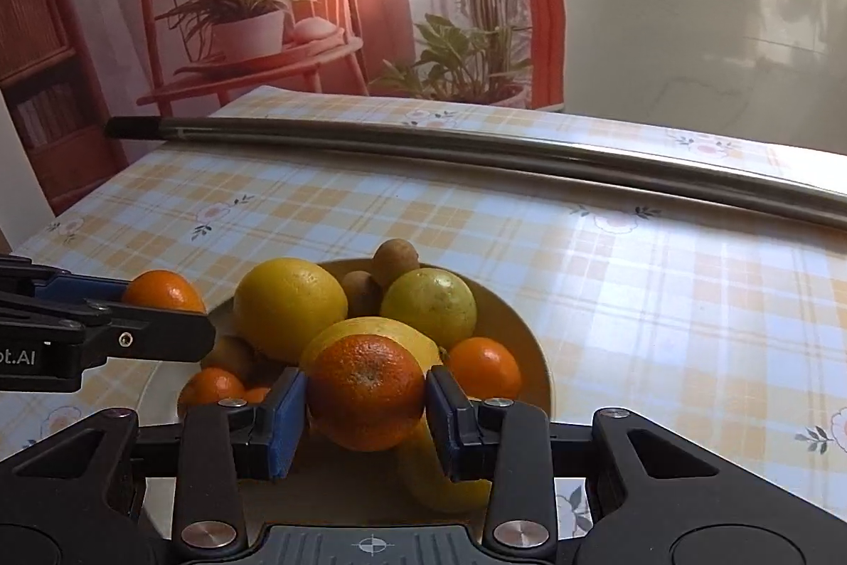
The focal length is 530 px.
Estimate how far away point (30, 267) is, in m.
0.188
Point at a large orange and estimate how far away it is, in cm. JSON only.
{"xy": [364, 381], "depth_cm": 14.0}
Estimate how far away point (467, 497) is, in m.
0.183
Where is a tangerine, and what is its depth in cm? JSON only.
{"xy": [210, 384], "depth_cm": 24.0}
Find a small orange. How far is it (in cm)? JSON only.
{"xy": [155, 288], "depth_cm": 19.5}
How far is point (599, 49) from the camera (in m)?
1.271
